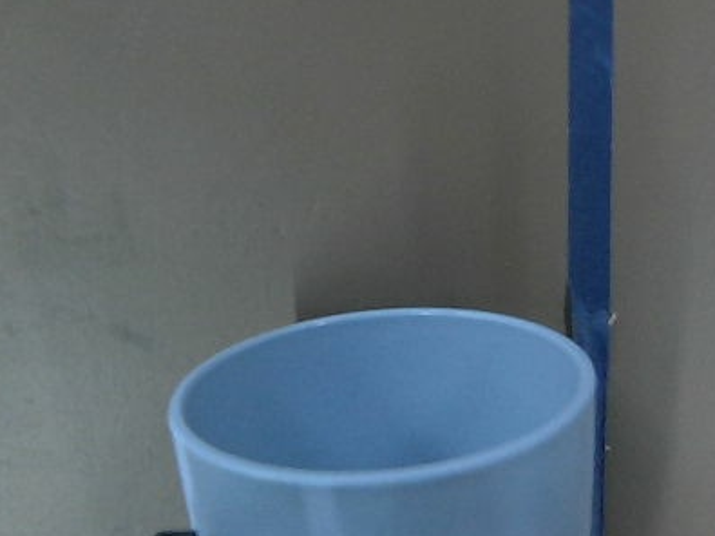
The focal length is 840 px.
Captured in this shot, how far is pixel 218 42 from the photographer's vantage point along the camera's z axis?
0.19m

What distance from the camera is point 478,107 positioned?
189 mm

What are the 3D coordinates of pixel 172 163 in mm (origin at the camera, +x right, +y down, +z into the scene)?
(-42, -24, 194)

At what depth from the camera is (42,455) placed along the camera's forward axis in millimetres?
207

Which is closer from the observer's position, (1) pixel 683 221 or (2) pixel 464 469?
(2) pixel 464 469

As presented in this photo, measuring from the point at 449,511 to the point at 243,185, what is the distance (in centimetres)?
9.5

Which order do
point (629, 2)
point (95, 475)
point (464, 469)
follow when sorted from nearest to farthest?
point (464, 469) → point (629, 2) → point (95, 475)

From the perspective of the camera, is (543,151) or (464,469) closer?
(464,469)

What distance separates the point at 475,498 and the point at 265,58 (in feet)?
0.36

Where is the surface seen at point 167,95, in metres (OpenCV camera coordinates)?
(-0.043, -0.039, 0.192)

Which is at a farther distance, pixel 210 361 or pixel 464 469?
pixel 210 361

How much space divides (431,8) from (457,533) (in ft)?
0.37

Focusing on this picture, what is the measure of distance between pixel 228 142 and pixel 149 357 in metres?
0.06

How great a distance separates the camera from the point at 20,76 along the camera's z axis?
0.630 ft

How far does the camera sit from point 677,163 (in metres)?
0.19

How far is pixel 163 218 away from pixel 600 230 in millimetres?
101

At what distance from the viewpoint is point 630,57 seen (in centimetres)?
18.6

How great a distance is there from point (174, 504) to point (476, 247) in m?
0.10

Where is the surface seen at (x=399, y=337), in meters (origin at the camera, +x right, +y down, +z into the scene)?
(0.009, 0.016, 0.190)

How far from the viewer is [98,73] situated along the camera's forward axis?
19.1 cm

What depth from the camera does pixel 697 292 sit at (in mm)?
194

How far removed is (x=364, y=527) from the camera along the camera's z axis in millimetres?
129

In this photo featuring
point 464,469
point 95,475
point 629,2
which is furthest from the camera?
point 95,475
